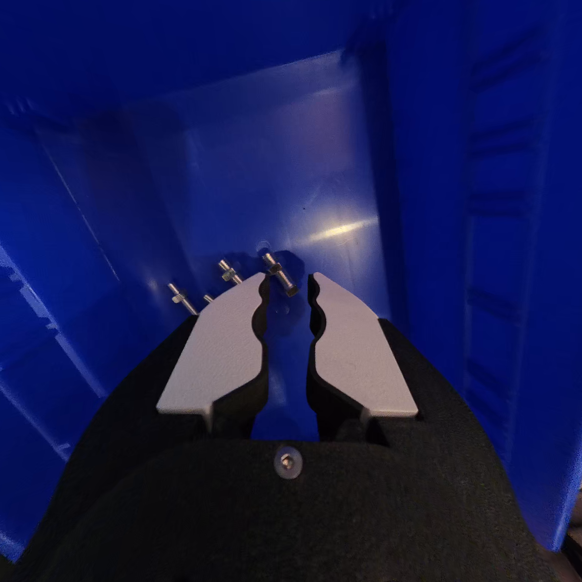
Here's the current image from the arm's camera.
Operator: How far is the spot at (461, 25) from where the picture was taken (millimetres)?
Robot: Somewhere near 91 mm.
Operator: is the spot at (286, 85) closer than 50 mm to the camera
Robot: No
Operator: If you measured straight from the spot at (8, 53) to the spot at (580, 207) with a ruler, what would you get (millimetres)?
Robot: Just about 188 mm.
Operator: how far apart the spot at (461, 25) and the spot at (525, 454)
Give it in millimetres.
Robot: Around 194 mm, point to point.
Operator: Length of the straight line joining the spot at (168, 102) and the spot at (228, 274) (millimetres)?
Robot: Straight line: 92 mm.
Operator: What's the camera's distance to the spot at (525, 454) (millimetres)?
Robot: Somewhere near 125 mm.
